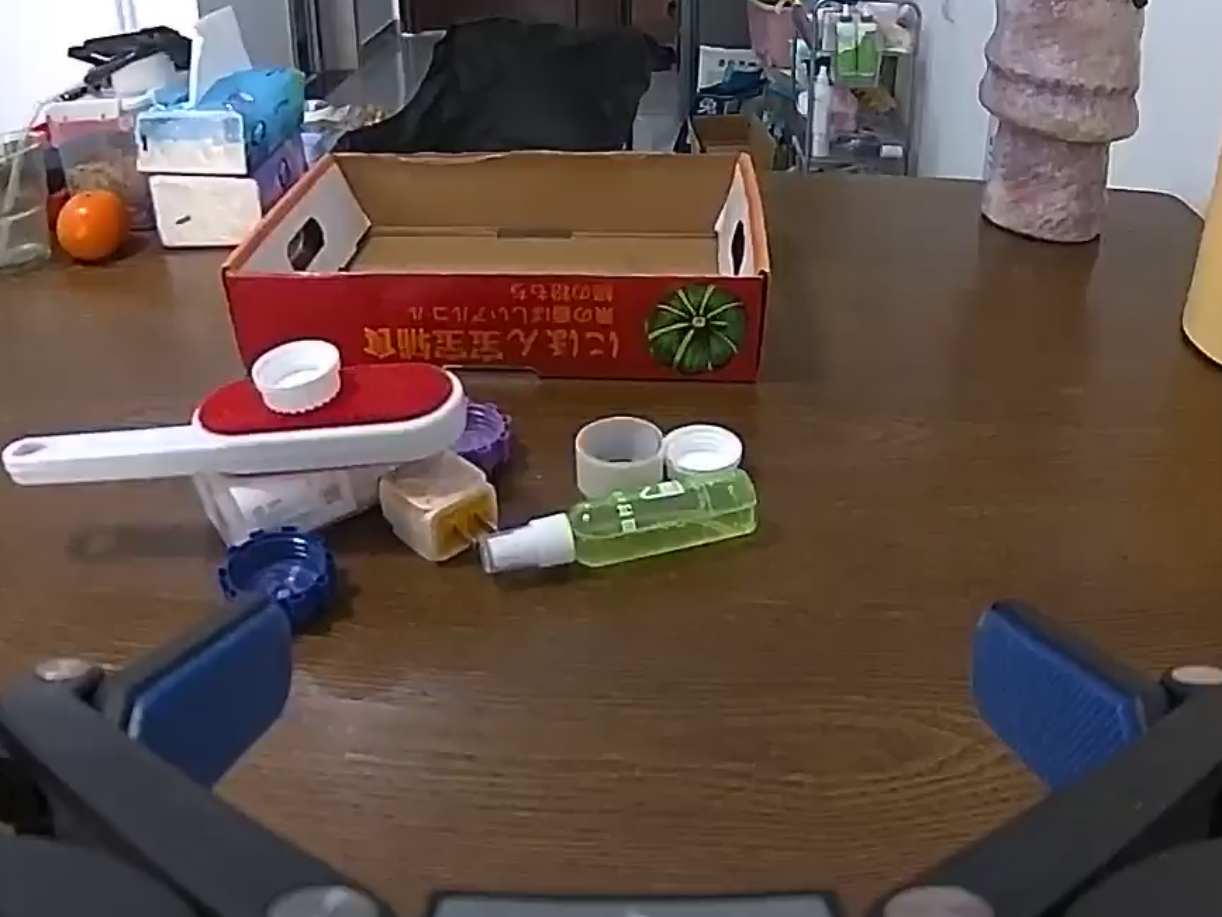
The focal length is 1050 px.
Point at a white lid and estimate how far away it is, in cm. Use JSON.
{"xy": [527, 548], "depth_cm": 46.6}
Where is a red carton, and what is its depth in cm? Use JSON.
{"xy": [635, 306], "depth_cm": 60.4}
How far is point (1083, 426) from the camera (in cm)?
58.6
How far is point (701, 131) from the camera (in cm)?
277.4
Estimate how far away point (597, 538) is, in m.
0.468
